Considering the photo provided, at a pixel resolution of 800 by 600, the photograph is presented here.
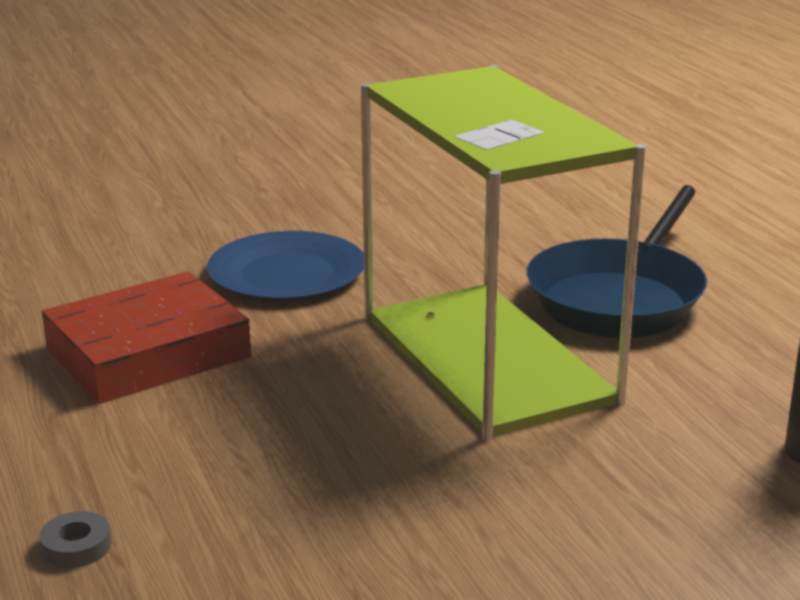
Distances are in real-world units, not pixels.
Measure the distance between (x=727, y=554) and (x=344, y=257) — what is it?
794 millimetres

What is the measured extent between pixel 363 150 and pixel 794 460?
0.63 m

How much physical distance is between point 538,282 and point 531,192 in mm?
383

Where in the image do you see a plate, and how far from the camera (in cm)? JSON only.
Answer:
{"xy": [286, 263], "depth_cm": 197.5}

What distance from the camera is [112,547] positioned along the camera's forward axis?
138.1cm

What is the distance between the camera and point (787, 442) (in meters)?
1.53

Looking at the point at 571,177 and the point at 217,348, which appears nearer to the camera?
the point at 217,348

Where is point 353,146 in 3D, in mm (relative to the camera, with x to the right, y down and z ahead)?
(-82, -270, 2421)

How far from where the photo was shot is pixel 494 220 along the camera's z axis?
4.713ft

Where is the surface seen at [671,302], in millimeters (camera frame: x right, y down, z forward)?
(366, 3, 1859)

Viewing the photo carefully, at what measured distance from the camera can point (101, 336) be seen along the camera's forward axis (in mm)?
1667

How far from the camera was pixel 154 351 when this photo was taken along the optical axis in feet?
5.41

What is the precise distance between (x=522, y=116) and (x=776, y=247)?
62.8 centimetres

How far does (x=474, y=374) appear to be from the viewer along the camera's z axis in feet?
5.46

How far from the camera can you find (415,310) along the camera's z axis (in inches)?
71.55

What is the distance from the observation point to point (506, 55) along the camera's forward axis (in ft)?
9.57

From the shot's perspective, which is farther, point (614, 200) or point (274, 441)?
point (614, 200)

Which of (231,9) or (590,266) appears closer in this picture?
(590,266)
